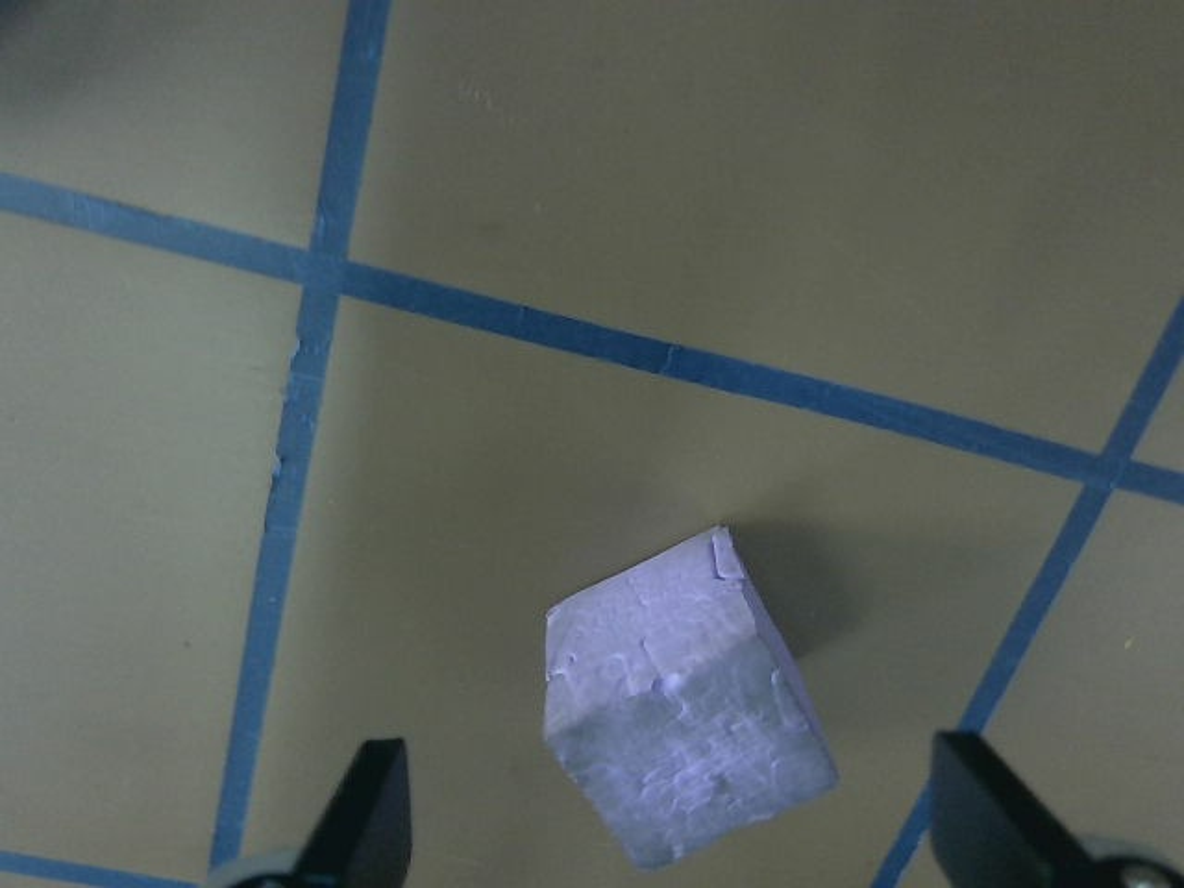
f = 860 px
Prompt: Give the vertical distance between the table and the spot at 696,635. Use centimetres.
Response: Approx. 5 centimeters

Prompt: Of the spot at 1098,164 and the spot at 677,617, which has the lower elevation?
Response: The spot at 1098,164

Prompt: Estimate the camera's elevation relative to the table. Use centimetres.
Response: Approx. 24 centimeters

